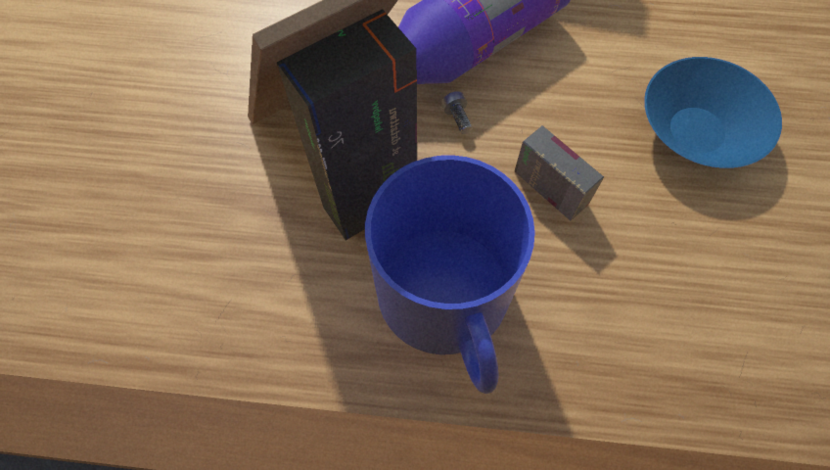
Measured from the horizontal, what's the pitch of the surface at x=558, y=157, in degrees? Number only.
0
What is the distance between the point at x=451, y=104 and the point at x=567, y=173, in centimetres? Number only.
11.1
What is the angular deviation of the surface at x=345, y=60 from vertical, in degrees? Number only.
90
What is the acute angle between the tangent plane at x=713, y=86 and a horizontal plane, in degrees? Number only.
43
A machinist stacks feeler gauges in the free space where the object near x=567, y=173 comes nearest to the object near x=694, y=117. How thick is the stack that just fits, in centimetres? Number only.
6.2
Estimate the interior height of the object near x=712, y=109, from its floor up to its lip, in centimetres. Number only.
2.6
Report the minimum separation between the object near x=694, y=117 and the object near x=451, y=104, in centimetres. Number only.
12.7
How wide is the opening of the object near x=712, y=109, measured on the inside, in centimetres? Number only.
9.6
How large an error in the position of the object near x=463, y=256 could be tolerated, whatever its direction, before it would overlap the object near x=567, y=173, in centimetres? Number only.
5.8
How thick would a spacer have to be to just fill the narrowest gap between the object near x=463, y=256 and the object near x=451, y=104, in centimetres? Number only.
7.9
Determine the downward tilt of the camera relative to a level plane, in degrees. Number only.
66
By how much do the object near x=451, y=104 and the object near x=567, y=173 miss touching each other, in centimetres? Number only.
4.5
